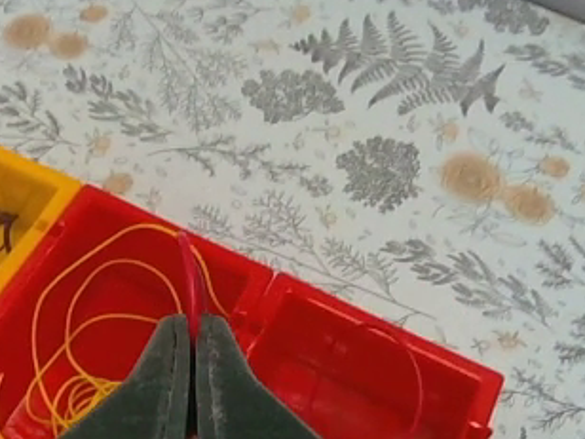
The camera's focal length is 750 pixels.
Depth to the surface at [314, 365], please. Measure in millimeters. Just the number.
426
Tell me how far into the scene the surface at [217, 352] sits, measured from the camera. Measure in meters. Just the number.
0.118
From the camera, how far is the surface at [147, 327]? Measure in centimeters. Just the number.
44.3
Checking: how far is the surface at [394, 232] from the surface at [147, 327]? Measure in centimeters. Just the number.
17.0
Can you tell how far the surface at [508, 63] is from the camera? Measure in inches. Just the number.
22.7
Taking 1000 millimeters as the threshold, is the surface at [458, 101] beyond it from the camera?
No.
